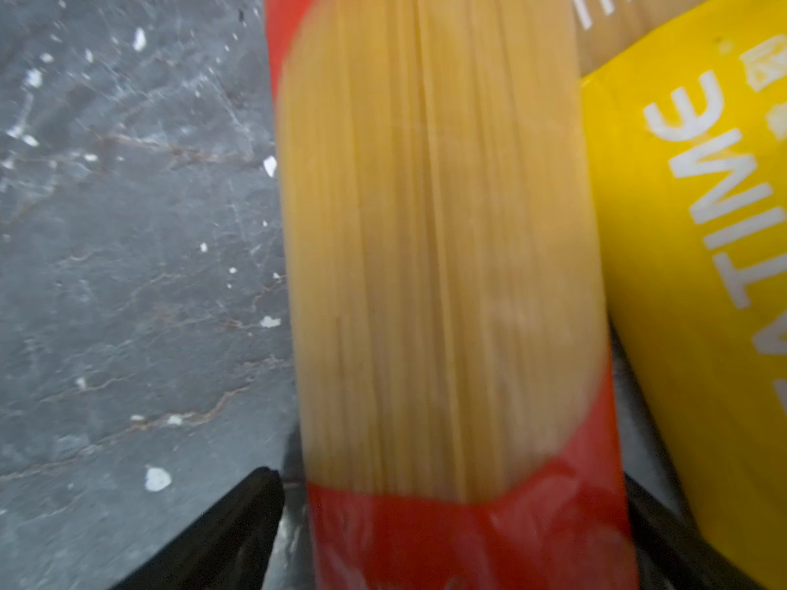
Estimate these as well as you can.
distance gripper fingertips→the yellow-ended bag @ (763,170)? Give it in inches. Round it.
4 inches
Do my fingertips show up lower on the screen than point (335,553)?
no
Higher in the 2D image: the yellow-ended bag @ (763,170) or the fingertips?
the yellow-ended bag @ (763,170)
